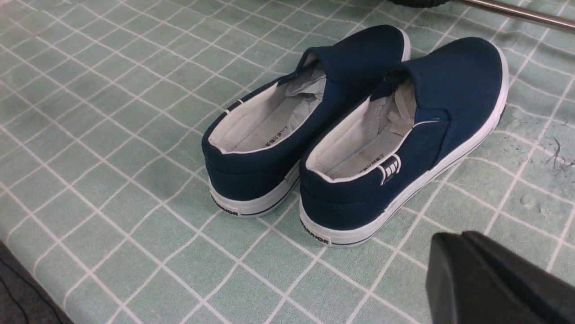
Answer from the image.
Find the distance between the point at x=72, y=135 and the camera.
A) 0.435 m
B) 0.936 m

A

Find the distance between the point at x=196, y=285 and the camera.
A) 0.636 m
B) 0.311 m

B

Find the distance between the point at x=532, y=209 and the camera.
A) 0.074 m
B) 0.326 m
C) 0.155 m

B

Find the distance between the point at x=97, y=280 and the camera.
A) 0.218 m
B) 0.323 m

B

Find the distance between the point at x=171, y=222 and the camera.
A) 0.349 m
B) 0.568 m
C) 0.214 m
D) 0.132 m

A

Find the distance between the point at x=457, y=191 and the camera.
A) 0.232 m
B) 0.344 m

B

